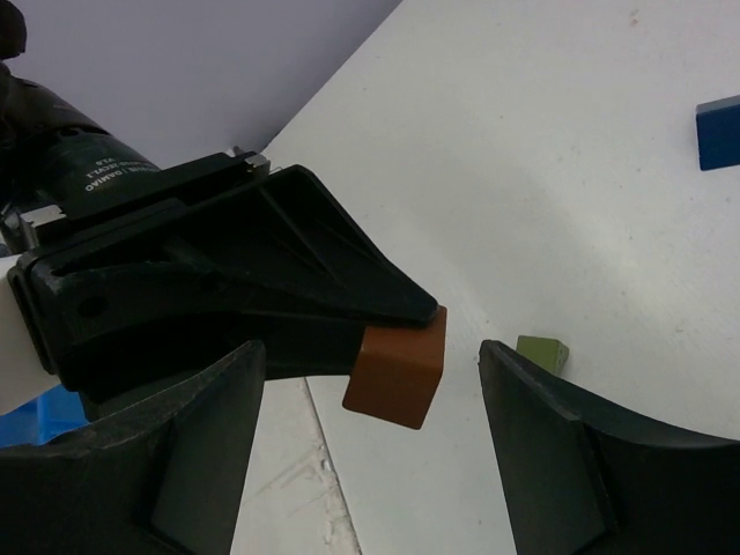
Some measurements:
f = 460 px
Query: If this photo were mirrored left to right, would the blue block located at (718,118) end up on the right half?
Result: no
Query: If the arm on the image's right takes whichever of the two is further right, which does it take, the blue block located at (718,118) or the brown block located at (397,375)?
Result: the blue block
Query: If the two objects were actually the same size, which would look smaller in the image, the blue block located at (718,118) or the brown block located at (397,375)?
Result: the blue block
